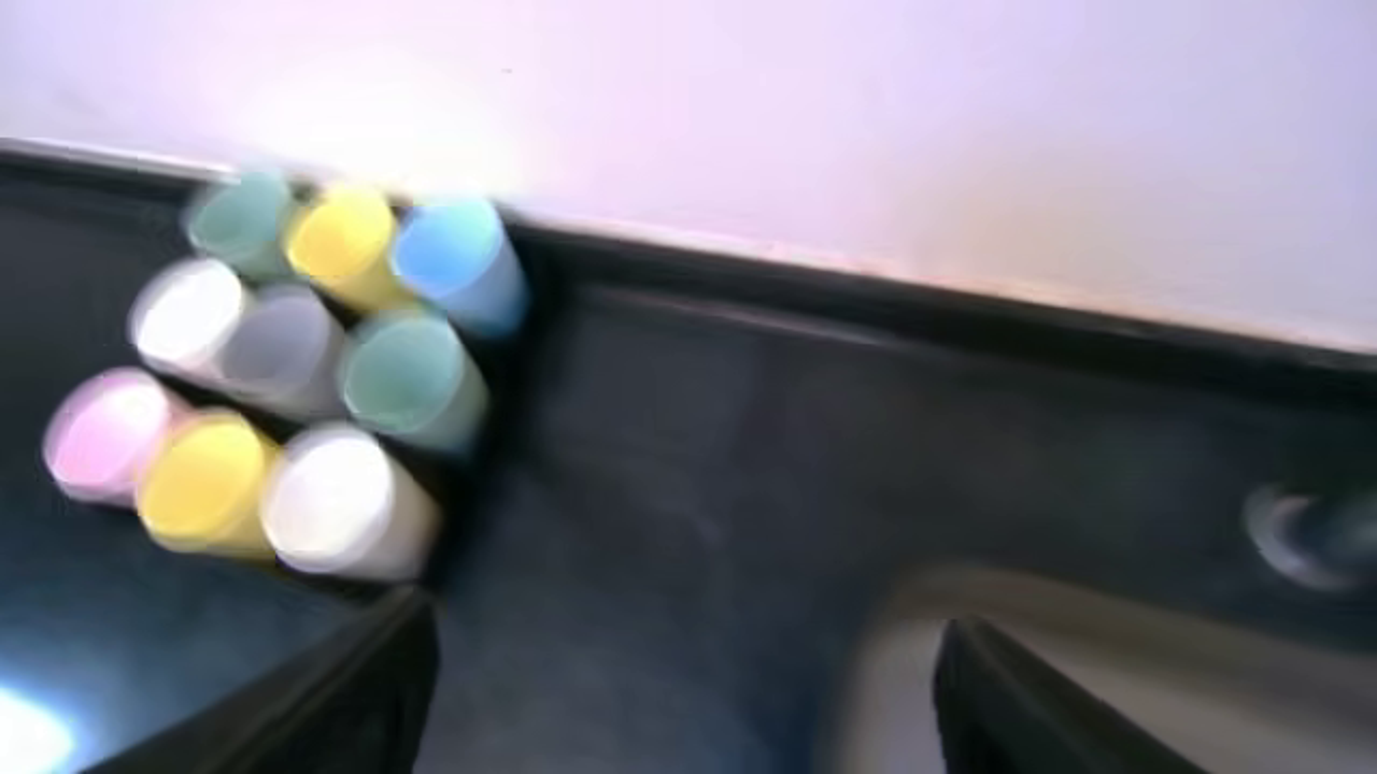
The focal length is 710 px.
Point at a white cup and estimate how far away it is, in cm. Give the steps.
Position in the image: (334, 499)
Opposite edges: (272, 481), (434, 532)
Size in pixels = √((434 − 272)² + (532 − 481)²) = 170 px
Real size ≈ 9.3 cm
Distance from the camera = focal length × real size ÷ size in pixels = 710 × 9.3 ÷ 170 = 38.8 cm
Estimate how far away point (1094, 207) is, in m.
0.341
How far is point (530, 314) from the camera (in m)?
0.481
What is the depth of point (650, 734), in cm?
38.9
